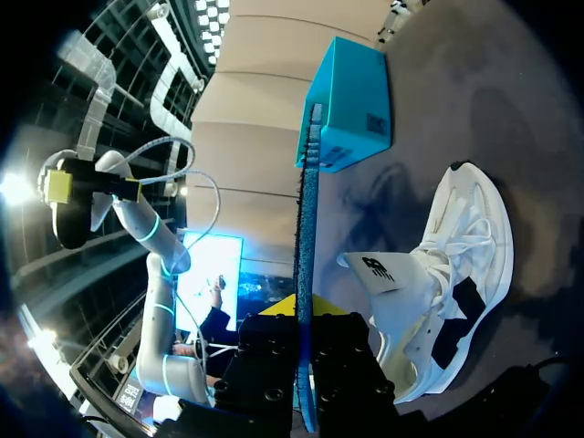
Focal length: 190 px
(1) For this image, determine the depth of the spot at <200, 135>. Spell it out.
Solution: One hundred fifty-three centimetres.
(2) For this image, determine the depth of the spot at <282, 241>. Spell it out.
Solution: Two hundred seven centimetres.
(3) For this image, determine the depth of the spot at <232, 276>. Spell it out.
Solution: One hundred seventy-four centimetres.
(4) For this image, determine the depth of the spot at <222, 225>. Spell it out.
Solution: One hundred ninety-one centimetres.
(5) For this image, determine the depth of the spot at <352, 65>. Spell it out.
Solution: Thirty-one centimetres.
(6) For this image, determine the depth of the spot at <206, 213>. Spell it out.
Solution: One hundred eighty-four centimetres.
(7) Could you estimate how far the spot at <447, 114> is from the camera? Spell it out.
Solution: Nineteen centimetres.
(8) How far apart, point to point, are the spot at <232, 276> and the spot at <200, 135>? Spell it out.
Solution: One hundred forty-three centimetres.
